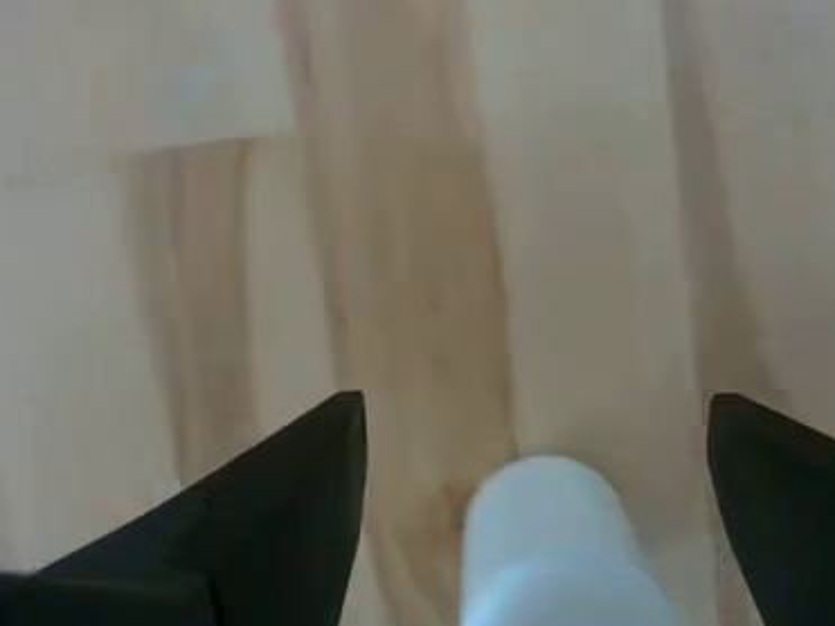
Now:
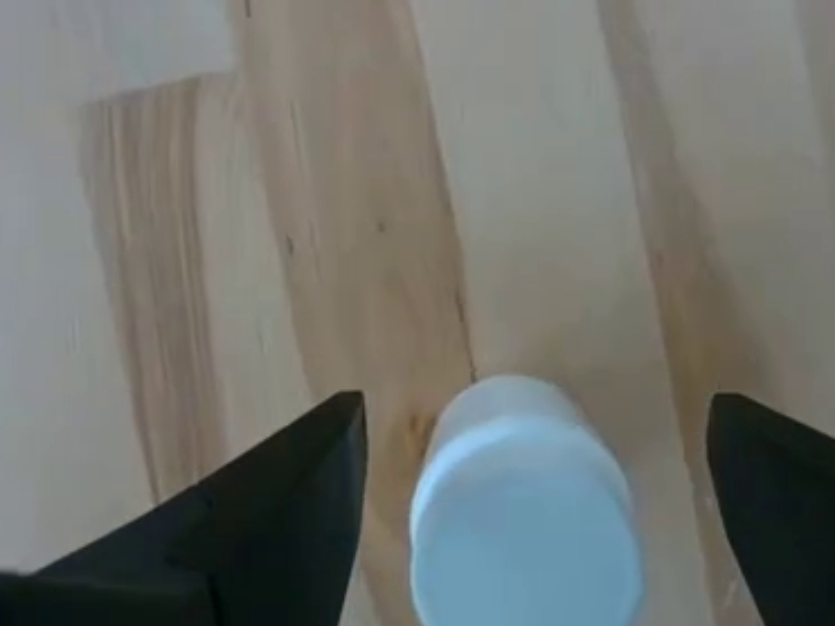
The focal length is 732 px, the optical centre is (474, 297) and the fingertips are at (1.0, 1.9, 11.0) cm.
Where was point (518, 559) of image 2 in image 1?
out of view
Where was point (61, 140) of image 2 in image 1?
[106, 191]
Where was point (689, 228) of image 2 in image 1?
[740, 327]
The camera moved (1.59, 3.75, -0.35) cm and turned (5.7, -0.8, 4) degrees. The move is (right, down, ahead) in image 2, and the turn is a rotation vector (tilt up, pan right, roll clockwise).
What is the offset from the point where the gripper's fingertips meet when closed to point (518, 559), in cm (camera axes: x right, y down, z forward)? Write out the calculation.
In image 1: out of view, so can't triangulate
Depth by eye ≈ 11.8 cm
Right of the camera = (x - centre x) × depth / focal length = (518 - 474) × 11.8 / 732 = 0.7 cm
Down from the camera = (y - centre y) × depth / focal length = (559 - 297) × 11.8 / 732 = 4.2 cm
Offset = (right, down, depth) - fingertips = (0.7, 4.2, 11.8) - (1.0, 1.9, 11.0) = (-0.3, 2.3, 0.8) cm
Between the fingers? no
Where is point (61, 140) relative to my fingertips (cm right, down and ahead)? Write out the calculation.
In image 1: (106, 191)
Lens distortion: small
With the camera's turn undone = (106, 191) rotated by (-5.7, 0.8, -4) degrees = (118, 290)
Shift in y = 290 - 140 = 150 px
Pixels from centre = 290 - 297 = -7 px
Depth = (focal length × move down - pixels from centre × move ahead) / shift = (732 × 3.75 - (-7) × (-0.35)) / 150 = (2745 - 2.45) / 150 = 2742.55 / 150 = 18.3 cm
Right of the camera = (x - centre x) × depth / focal length = (61 - 474) × 18.3 / 732 = -10.3 cm
Down from the camera = (y - centre y) × depth / focal length = (140 - 297) × 18.3 / 732 = -3.9 cm
Offset = (right, down, depth) - fingertips = (-10.3, -3.9, 18.3) - (1.0, 1.9, 11.0) = (-11.3, -5.8, 7.3) cm
Between the fingers? no
